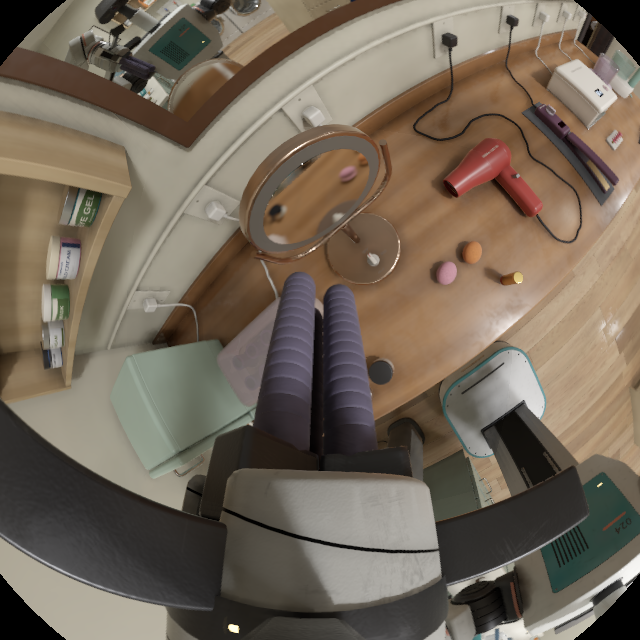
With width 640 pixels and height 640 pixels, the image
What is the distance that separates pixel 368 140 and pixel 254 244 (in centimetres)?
17.4

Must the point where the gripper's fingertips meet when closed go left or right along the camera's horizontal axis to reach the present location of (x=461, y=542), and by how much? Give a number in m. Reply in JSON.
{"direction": "right", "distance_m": 0.034}

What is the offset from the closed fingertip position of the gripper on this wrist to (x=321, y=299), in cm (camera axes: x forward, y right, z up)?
(40.0, 0.6, 3.1)

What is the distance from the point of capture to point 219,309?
649mm

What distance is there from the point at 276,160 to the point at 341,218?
0.575 ft

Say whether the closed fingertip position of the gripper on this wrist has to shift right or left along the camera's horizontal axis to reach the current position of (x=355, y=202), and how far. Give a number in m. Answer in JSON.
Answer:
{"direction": "right", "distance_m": 0.052}

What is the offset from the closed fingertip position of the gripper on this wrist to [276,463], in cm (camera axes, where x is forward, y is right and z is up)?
(-9.1, -0.8, -4.7)

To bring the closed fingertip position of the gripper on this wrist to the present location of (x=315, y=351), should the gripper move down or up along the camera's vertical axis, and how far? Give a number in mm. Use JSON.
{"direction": "down", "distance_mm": 29}

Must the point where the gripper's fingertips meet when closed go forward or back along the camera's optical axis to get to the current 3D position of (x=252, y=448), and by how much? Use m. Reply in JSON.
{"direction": "back", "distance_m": 0.093}

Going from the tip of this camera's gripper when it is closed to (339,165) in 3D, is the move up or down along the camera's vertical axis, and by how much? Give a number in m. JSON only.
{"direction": "up", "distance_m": 0.148}

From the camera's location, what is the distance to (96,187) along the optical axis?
0.146 meters

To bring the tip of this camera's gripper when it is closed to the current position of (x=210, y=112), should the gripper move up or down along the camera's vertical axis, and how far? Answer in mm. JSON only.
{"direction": "up", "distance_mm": 275}

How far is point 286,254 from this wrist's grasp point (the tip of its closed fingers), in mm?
453

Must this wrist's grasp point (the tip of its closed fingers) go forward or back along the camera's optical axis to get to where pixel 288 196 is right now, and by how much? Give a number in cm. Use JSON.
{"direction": "forward", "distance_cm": 8.6}

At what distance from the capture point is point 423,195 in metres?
0.443

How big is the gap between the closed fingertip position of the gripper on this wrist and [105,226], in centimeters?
26.8

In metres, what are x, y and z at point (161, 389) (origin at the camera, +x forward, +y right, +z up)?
(0.413, -0.321, -0.141)

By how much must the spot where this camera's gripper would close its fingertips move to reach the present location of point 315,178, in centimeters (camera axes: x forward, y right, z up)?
(8.3, -0.2, 13.0)

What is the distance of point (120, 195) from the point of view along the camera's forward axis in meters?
0.177

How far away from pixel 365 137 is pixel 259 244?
170mm
